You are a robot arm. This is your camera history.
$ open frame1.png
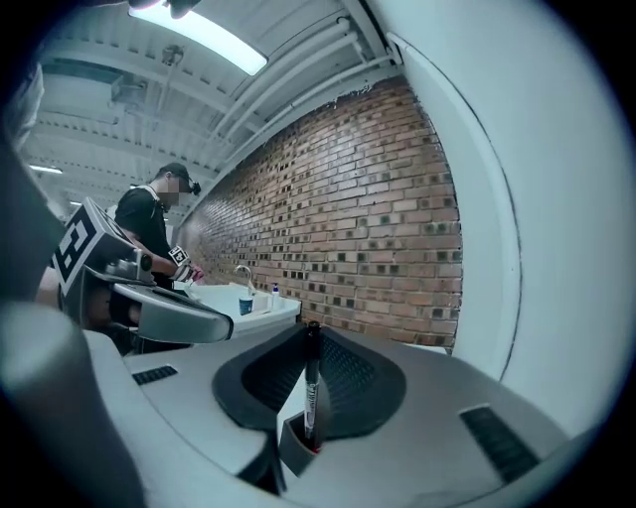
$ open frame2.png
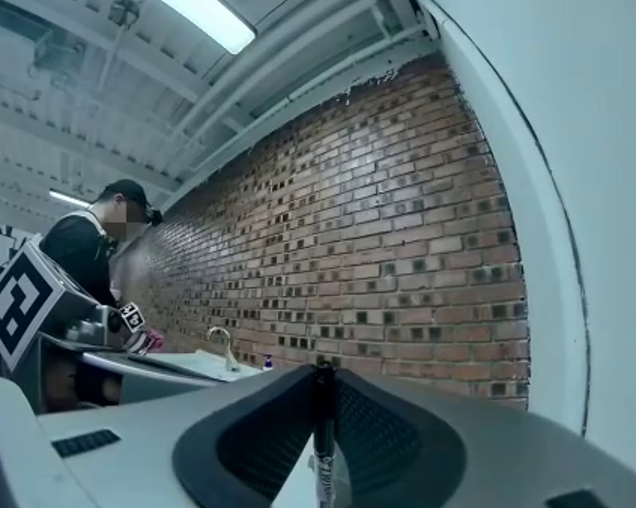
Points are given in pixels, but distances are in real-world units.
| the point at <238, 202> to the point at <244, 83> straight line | 0.835 m |
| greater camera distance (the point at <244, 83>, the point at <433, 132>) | the point at <244, 83> |
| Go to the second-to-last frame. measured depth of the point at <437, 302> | 0.520 m |
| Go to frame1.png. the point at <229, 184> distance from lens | 1.849 m |
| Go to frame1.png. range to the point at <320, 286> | 0.849 m |
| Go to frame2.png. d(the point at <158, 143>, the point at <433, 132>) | 2.731 m |
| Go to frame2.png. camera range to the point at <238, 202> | 1.605 m |
